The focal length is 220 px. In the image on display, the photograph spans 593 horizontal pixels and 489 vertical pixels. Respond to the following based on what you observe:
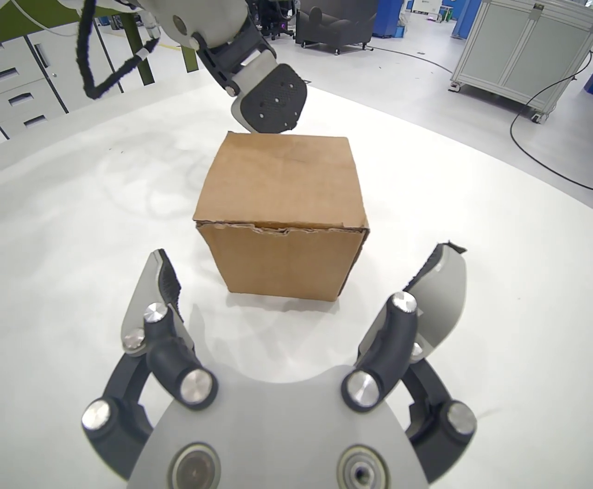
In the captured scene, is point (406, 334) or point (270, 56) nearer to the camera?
point (406, 334)

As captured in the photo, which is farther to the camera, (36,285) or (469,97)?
(469,97)

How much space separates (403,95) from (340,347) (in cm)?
260.9

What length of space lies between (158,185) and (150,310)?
0.203 meters

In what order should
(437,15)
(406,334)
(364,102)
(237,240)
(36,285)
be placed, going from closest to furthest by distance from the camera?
(406,334), (237,240), (36,285), (364,102), (437,15)

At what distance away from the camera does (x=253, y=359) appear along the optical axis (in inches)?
5.58

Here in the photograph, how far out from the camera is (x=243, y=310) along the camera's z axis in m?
0.160

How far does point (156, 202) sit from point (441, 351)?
276mm

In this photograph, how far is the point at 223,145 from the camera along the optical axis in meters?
0.129

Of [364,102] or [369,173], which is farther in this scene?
[364,102]

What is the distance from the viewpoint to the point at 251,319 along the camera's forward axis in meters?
0.157

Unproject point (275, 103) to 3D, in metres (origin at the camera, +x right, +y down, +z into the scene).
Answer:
(-0.007, -0.101, 0.163)

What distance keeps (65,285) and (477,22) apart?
3.164 metres

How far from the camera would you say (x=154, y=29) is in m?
0.181

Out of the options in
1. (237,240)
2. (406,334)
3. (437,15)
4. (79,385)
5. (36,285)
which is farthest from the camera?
(437,15)

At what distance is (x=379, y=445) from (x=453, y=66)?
4103 millimetres

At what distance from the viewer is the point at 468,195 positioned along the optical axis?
0.226m

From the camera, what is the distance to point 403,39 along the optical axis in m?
3.499

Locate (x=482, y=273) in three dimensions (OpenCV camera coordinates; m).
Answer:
(0.165, 0.029, 0.173)

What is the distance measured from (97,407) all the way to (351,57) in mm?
3782

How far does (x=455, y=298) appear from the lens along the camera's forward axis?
0.227 feet

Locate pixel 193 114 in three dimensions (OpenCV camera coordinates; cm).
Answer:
(-14.3, -19.6, 34.5)

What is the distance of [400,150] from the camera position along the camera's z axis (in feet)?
0.904
